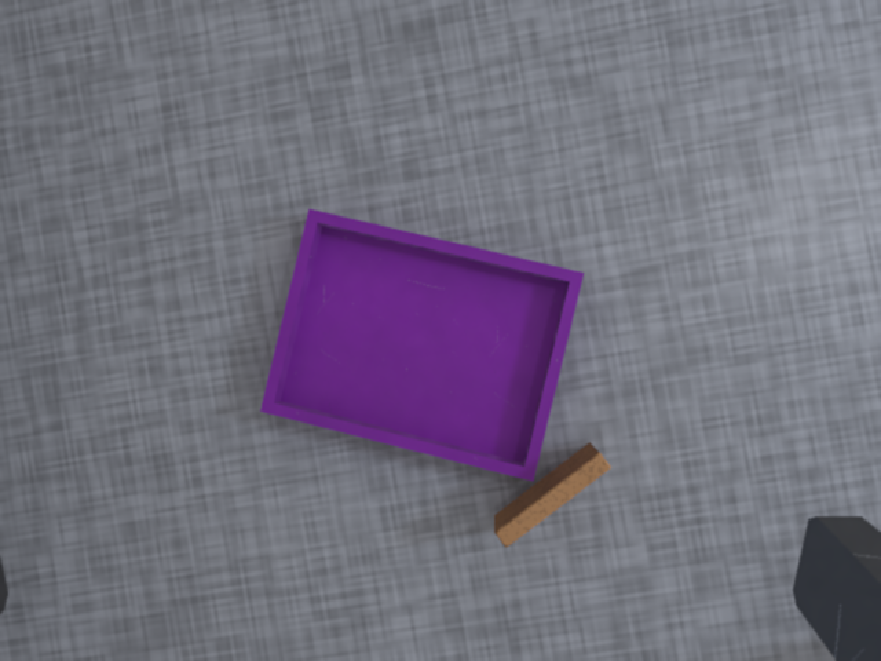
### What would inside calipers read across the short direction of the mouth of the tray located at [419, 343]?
11 centimeters

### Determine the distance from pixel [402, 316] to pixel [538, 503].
14 centimeters

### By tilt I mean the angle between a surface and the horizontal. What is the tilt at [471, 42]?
0°

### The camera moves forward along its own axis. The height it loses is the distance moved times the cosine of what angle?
4°

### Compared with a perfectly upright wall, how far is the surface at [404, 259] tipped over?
90°

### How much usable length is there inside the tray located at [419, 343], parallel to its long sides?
15 centimeters

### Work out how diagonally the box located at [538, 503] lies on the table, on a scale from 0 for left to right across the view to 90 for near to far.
38°

